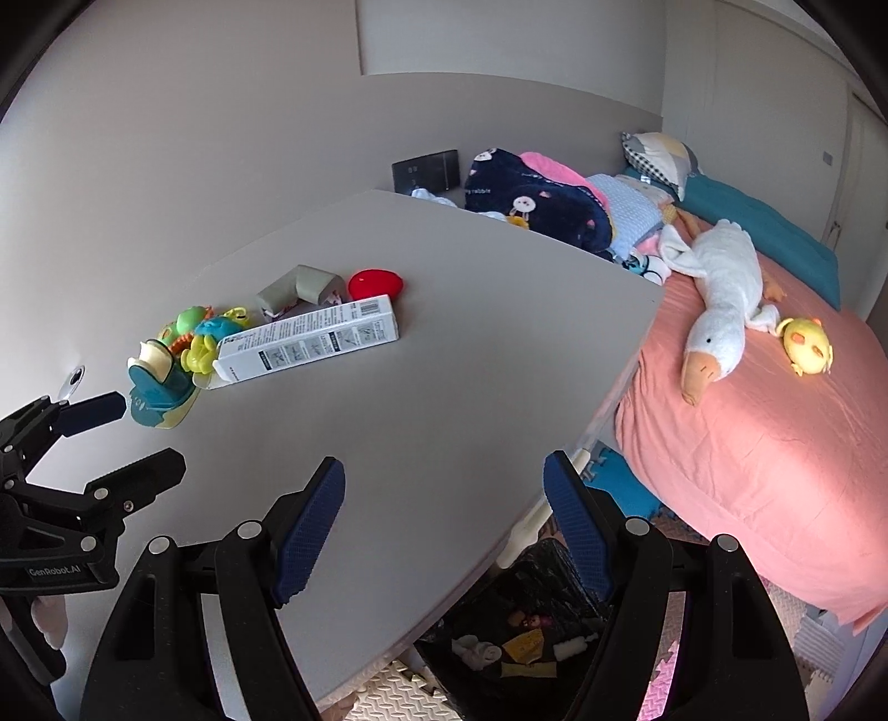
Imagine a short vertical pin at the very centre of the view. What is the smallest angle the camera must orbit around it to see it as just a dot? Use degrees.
44
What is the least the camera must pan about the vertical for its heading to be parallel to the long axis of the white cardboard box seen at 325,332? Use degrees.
76
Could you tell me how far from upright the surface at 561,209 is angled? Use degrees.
59
